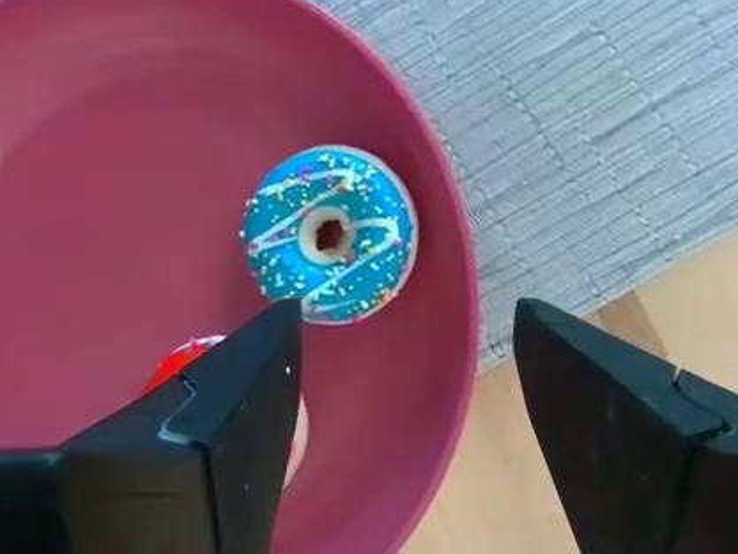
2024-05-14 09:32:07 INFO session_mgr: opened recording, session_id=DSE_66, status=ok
What's the forward offset of the blue sprinkled donut at (330, 234) from the fingertips along the tool axis (millimetres)? -> about 51 mm
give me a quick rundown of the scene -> A gripper with two dark jaws is over a dark pink dish holding a round iced item with sprinkles and a second red and white item partly hidden by the left jaw. The dish sits next to a grey woven mat, with a light wood surface showing at the lower right.
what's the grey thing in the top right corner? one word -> Mat
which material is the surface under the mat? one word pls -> Wood
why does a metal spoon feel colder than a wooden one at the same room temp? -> Metal conducts heat away from your hand faster than wood does, so it feels colder.
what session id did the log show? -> The session id in the log is DSE_66.
